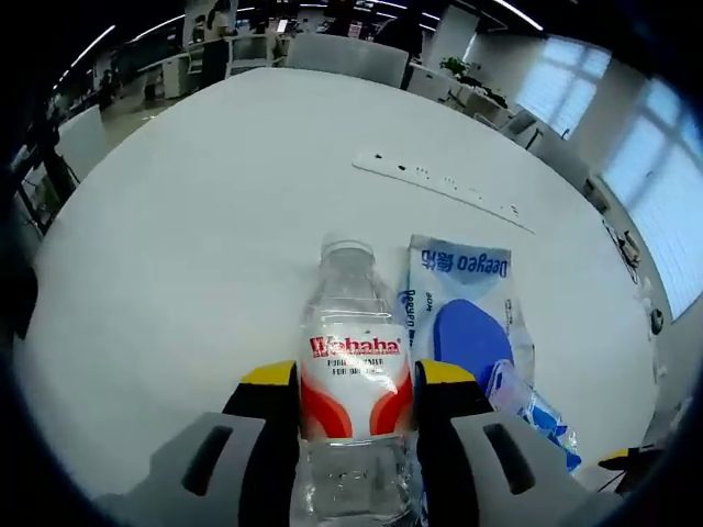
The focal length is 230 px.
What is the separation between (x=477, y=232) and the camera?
0.240m

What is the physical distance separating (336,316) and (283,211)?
0.433 feet

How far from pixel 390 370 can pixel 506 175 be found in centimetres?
48.4

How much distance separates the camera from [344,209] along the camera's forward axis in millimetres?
210

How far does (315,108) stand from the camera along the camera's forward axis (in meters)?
0.351

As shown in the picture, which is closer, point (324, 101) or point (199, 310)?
point (199, 310)

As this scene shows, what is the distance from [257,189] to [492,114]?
3.193m

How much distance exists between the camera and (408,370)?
0.088 m

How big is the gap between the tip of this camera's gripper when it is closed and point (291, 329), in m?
0.043

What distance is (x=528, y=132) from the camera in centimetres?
170.5

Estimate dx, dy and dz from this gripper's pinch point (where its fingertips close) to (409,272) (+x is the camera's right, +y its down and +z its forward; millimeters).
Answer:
(41, -41, 47)

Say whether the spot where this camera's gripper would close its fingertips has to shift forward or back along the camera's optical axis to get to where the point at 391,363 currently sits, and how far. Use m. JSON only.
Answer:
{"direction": "back", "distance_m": 0.040}

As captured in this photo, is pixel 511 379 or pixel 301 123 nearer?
pixel 511 379

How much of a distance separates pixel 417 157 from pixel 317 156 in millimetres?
148

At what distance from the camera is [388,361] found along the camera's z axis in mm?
84

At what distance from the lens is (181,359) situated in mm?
106

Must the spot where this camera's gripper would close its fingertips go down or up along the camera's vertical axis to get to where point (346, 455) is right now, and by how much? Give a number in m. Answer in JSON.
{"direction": "down", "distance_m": 0.020}

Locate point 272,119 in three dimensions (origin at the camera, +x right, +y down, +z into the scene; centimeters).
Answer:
(-13.4, -22.2, 29.7)

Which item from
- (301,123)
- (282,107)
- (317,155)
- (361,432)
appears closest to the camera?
(361,432)

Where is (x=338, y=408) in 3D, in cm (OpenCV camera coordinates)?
(-0.7, 5.5, 7.3)

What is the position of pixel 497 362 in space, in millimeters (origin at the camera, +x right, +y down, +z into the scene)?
(98, 72, 131)

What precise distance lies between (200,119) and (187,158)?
5.79 inches

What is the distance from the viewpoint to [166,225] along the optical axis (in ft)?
0.510

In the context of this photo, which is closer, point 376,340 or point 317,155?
point 376,340

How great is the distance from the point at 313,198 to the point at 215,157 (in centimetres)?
14.4

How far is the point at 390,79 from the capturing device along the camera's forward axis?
0.677 m

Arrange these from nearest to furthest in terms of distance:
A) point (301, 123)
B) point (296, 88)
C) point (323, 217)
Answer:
1. point (323, 217)
2. point (301, 123)
3. point (296, 88)
